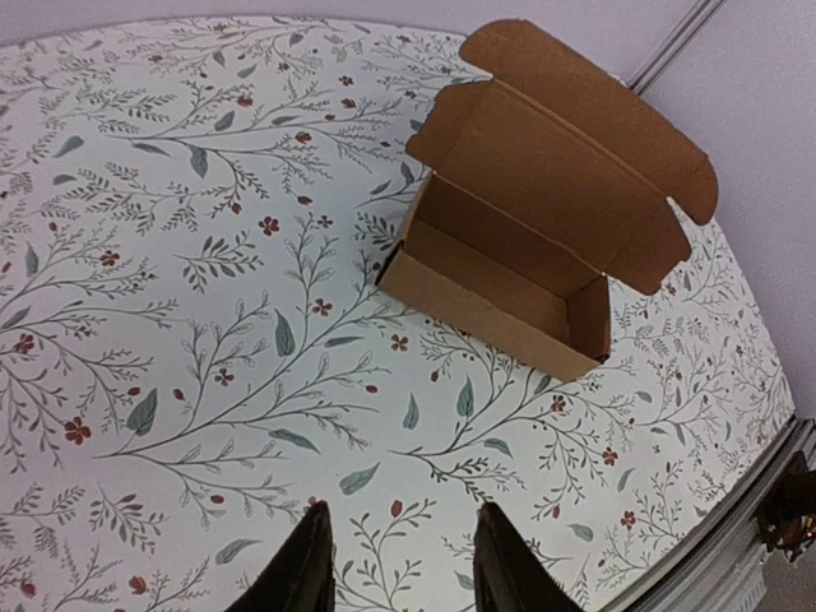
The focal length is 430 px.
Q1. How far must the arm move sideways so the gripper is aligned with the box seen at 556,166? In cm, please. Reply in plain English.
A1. I need to move sideways to line up with the box seen at 556,166, and the move is 11.1 centimetres to the right.

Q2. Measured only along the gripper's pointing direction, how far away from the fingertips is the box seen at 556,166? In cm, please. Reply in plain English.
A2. The axial distance from the jaws to the box seen at 556,166 is 25.0 centimetres.

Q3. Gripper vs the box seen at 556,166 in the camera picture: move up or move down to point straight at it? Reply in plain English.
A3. From the wrist cam's viewpoint, getting the tool on the box seen at 556,166 means going up.

